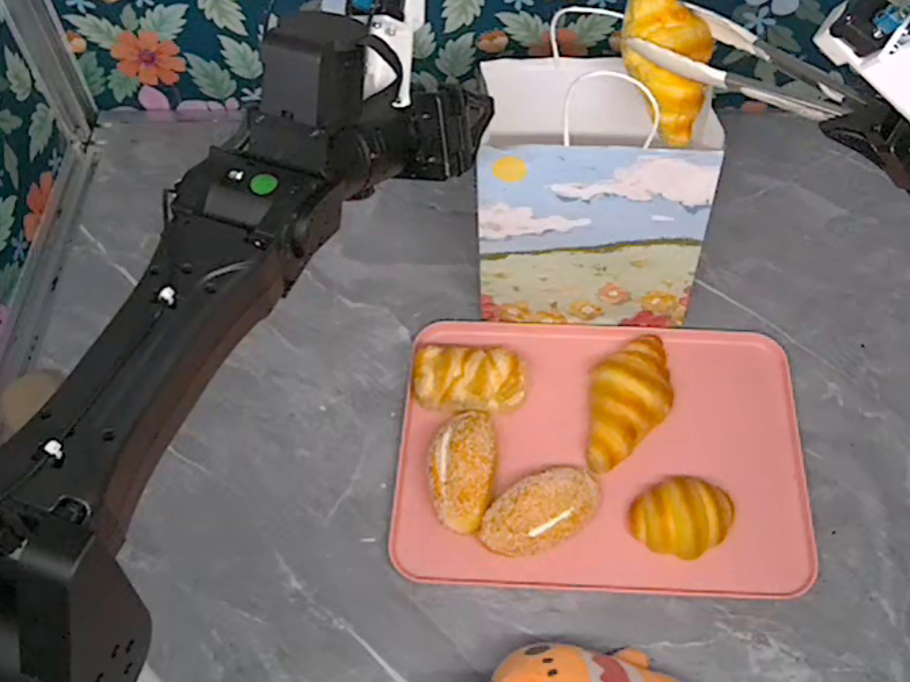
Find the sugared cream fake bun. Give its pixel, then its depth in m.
(535, 512), 0.866 m
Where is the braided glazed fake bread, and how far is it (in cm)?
(452, 377), 96.0 cm
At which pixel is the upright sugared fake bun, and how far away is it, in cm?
(463, 442), 90.2 cm
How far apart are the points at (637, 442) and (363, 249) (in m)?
0.377
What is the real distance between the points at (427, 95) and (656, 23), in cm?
21.7
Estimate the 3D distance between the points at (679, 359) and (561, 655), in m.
0.336
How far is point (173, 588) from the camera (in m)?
0.869
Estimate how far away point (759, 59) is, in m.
0.790
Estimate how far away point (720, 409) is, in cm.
97.0
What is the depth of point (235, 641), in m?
0.855
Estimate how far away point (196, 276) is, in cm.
53.0
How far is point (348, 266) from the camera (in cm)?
109.5
